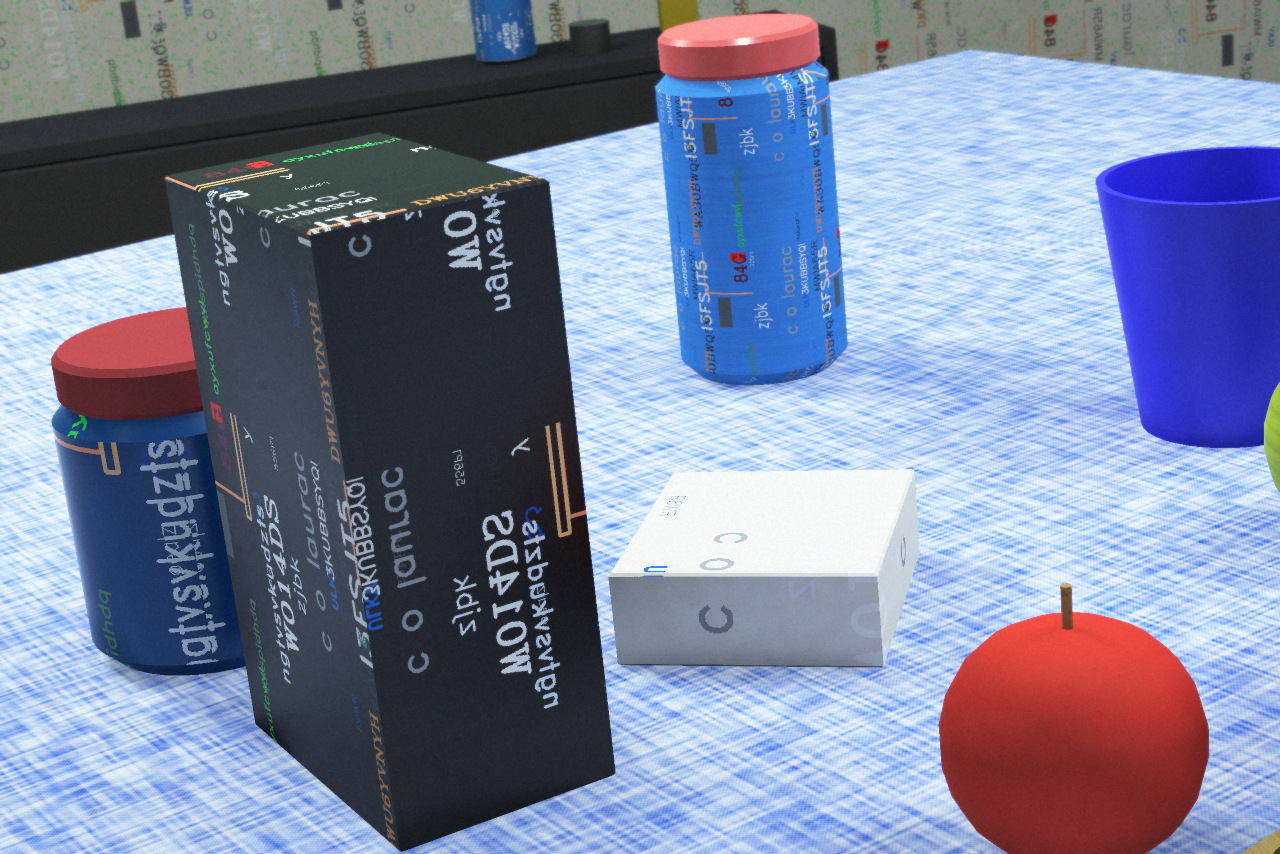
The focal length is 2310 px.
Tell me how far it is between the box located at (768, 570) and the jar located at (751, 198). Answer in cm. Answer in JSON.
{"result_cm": 25}
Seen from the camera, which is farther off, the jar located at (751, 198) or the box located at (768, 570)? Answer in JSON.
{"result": "jar"}
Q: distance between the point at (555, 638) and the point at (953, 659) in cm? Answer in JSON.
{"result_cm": 13}
